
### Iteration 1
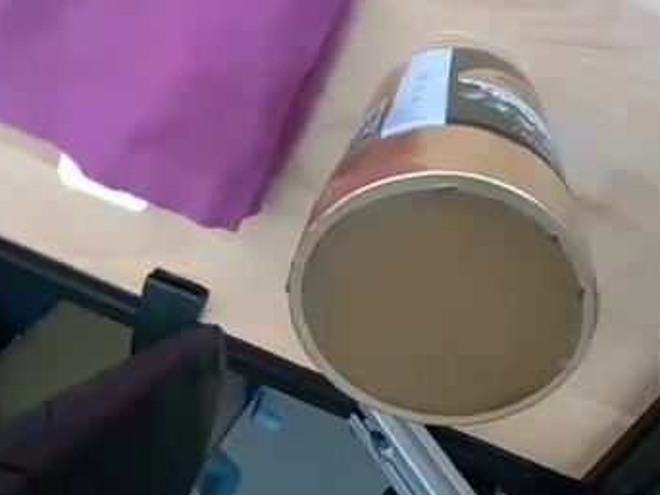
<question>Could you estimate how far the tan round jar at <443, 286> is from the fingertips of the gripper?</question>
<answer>0.012m</answer>

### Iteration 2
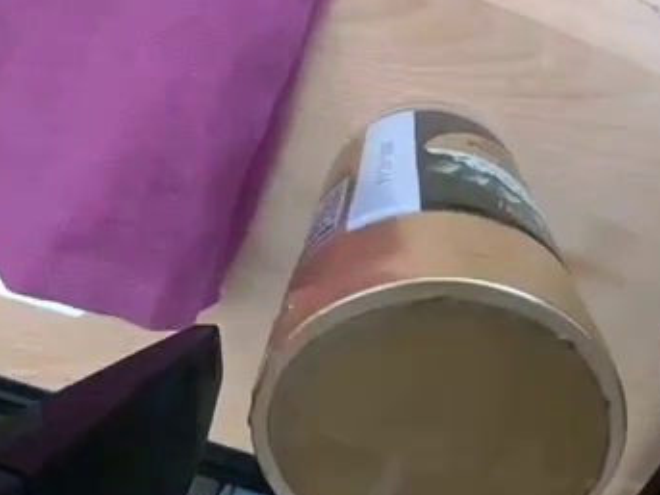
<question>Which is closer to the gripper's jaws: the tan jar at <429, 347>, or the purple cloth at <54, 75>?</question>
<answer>the tan jar</answer>
